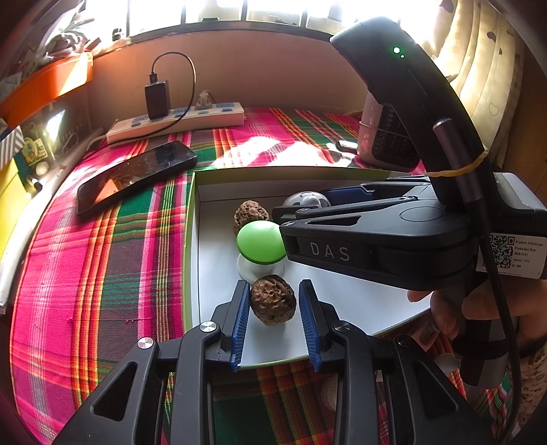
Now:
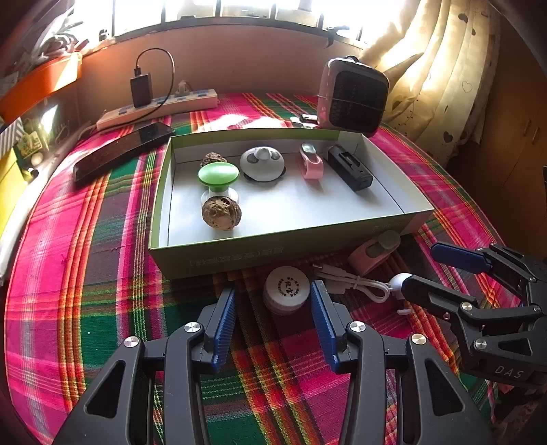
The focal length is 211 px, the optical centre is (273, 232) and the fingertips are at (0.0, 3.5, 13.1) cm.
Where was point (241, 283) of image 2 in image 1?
[286, 378]
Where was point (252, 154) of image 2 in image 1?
[298, 204]
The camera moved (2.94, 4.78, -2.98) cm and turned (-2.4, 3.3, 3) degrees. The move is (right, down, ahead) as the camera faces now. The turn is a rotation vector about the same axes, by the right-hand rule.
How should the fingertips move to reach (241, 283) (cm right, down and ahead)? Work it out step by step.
In image 1: (286, 378)
Lens distortion: too large to triangulate
Estimated depth ≈ 13.7 cm
Right of the camera = (x - centre x) × depth / focal length = (241 - 273) × 13.7 / 211 = -2.1 cm
Down from the camera = (y - centre y) × depth / focal length = (283 - 232) × 13.7 / 211 = 3.3 cm
Offset = (right, down, depth) - fingertips = (-2.1, 3.3, 13.7) - (0.0, 3.5, 13.1) = (-2.1, -0.2, 0.6) cm
Between the fingers? maybe
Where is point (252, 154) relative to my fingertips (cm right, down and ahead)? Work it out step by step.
In image 1: (298, 204)
Lens distortion: too large to triangulate
Estimated depth ≈ 19.9 cm
Right of the camera ≈ -2.0 cm
Down from the camera ≈ -7.8 cm
Offset = (right, down, depth) - fingertips = (-2.0, -7.8, 19.9) - (0.0, 3.5, 13.1) = (-2.0, -11.3, 6.8) cm
Between the fingers? no
